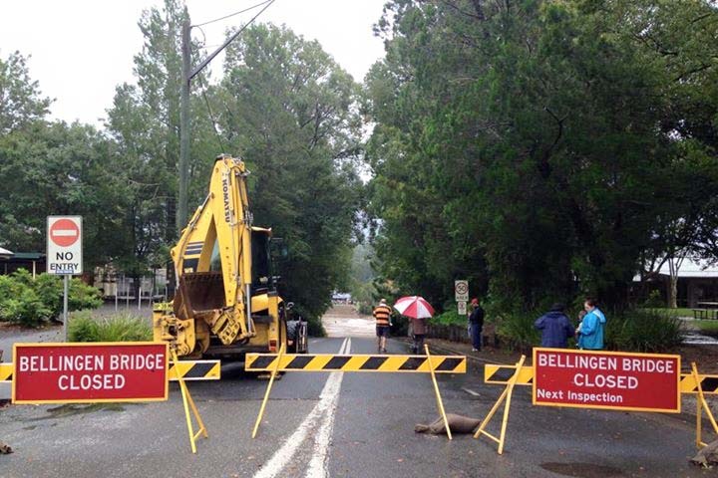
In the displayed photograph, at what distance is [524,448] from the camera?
25.3 feet

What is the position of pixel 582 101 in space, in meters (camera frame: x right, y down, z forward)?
(5.14, -3.17, 15.80)

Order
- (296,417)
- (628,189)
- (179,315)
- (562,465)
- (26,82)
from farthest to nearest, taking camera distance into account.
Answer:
(26,82)
(628,189)
(179,315)
(296,417)
(562,465)

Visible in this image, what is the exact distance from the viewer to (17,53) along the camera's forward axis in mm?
53562

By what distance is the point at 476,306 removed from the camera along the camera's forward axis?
2192 cm

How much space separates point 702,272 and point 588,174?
37.9 m

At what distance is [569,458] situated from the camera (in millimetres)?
7316

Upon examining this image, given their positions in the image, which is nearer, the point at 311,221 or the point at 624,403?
the point at 624,403

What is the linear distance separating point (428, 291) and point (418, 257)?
12.3 feet

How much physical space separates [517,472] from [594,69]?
1135 cm

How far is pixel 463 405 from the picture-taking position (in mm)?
10469

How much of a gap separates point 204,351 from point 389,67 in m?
29.2

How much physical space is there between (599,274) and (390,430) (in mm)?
10590

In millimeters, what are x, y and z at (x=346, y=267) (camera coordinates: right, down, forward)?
(-917, 2091, 50688)

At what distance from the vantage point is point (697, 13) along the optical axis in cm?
1418

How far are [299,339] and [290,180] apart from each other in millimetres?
22788

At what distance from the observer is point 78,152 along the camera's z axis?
43.3 meters

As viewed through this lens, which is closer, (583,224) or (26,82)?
(583,224)

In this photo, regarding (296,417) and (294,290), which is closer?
(296,417)

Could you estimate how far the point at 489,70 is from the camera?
17.6m

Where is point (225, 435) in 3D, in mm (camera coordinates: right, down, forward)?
(-1569, 2321, 8117)

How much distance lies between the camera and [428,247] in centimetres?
3030

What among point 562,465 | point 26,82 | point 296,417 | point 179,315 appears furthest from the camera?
point 26,82
